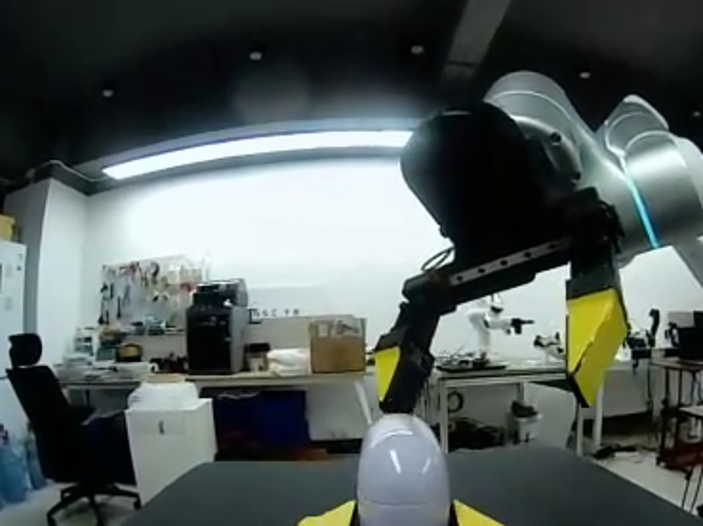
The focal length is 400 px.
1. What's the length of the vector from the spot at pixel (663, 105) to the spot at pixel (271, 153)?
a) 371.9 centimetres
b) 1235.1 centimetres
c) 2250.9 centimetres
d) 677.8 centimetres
a
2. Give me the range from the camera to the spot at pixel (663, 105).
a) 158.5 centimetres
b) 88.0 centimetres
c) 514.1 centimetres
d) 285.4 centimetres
d
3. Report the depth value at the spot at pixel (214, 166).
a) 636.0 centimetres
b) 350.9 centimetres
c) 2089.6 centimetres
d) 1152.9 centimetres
b
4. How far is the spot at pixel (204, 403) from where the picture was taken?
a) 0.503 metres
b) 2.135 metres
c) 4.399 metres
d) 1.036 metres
b
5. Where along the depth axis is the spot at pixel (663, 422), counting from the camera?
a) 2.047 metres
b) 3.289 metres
a
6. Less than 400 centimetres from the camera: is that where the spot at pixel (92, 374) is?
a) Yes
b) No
a
